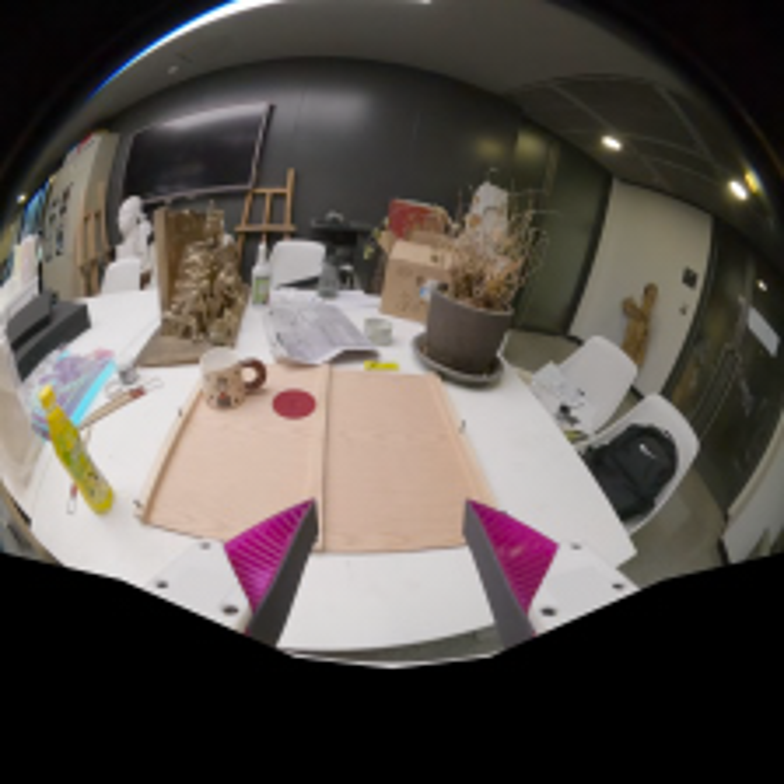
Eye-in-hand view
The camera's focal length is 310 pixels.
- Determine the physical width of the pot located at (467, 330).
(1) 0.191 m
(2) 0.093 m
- (1)
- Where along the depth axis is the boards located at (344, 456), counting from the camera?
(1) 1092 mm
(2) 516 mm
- (2)
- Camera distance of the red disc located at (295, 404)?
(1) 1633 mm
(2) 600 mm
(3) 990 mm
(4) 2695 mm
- (2)
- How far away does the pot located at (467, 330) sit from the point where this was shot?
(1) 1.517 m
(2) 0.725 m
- (2)
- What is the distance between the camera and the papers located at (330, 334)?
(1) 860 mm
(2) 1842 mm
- (1)
